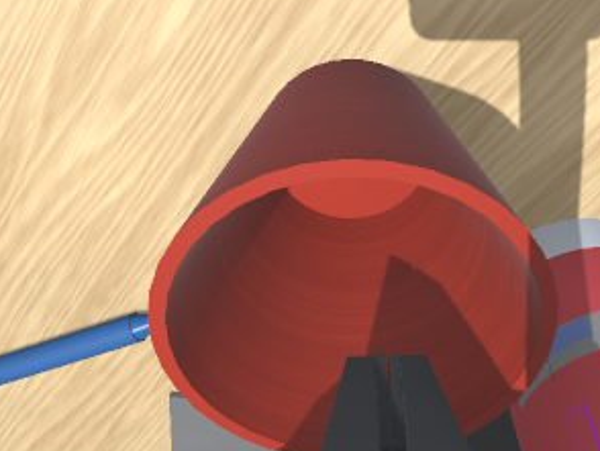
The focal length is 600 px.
Prompt: Depth reading at the cup at (347, 264) (cm)?
Response: roughly 16.4 centimetres

Prompt: Work out whether the point at (109, 417) or the point at (456, 247) is the more distant one.
Response: the point at (109, 417)

Prompt: Check whether the distance from the camera to the point at (231, 25) is below 30 centimetres. (Y/N)
Response: Y

Prompt: Estimate the real-world distance between the point at (456, 247) and the cup at (347, 264). Report lengths in cm.
Response: roughly 3.3 centimetres

Prompt: Depth to the point at (231, 31), please. Report lengths in cm.
Response: roughly 15.3 centimetres

